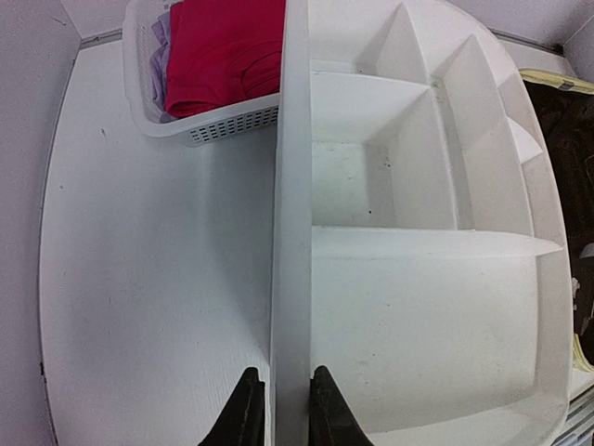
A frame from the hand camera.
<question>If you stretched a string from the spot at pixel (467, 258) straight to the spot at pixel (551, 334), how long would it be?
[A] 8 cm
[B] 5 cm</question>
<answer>A</answer>
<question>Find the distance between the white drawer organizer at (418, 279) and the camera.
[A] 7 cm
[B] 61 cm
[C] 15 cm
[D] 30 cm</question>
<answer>C</answer>
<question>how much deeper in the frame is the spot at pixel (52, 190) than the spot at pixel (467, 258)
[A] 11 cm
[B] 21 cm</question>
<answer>B</answer>
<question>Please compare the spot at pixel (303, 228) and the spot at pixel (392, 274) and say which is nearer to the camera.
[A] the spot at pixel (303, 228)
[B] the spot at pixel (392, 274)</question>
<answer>A</answer>
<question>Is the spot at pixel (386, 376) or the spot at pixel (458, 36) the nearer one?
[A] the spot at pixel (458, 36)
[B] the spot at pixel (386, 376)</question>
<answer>B</answer>
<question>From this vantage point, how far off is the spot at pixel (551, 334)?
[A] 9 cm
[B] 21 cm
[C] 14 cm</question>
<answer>C</answer>
